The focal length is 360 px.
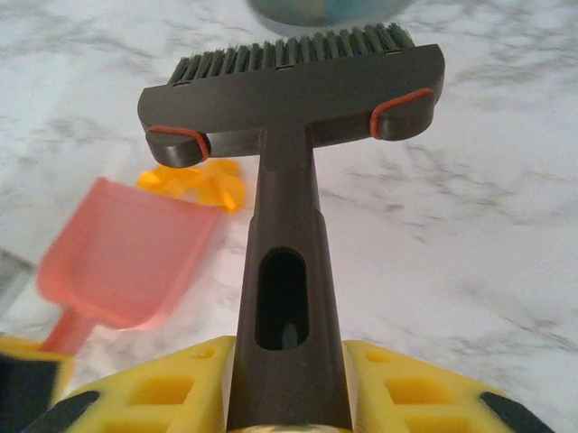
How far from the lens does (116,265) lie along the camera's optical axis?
1.080 feet

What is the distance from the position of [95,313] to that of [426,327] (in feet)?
0.881

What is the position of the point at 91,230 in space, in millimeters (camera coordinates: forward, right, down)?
(349, -195, 11)

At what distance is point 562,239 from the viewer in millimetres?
256

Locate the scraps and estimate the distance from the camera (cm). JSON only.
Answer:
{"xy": [194, 180], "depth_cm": 31.6}

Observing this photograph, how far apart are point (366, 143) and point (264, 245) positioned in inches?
9.47

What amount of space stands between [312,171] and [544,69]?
0.292 meters

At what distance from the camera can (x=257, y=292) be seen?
0.088m

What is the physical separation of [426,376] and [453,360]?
0.209 metres

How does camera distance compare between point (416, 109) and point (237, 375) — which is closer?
point (237, 375)

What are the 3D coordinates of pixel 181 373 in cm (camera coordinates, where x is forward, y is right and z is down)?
(7.1, -2.2, 3.1)

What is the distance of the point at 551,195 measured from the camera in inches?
10.50

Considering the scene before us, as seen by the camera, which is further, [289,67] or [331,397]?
[289,67]

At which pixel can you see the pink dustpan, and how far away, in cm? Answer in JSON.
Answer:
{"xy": [126, 258], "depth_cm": 33.0}

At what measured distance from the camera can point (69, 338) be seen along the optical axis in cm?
27.8

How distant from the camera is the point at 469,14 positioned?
0.332 meters

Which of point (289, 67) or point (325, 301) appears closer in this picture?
point (325, 301)

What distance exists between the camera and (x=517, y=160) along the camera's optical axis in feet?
0.920

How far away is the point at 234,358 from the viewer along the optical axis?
0.079 metres
